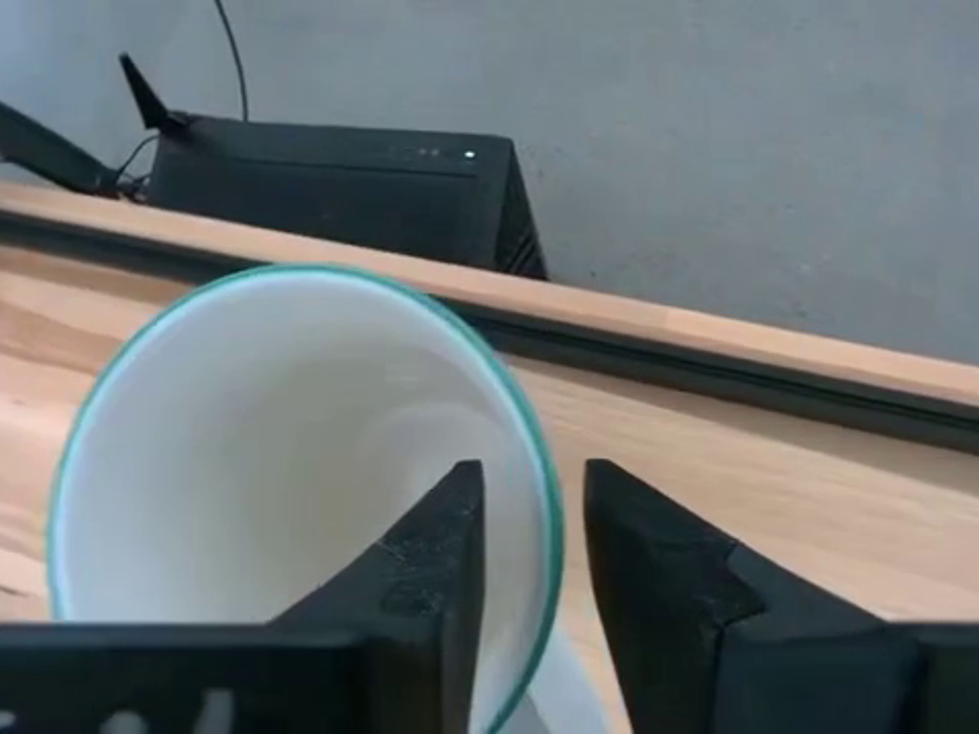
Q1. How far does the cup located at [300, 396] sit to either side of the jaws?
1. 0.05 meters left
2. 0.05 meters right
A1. 1.

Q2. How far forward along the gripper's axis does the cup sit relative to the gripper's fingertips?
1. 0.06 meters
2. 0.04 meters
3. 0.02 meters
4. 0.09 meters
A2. 2.

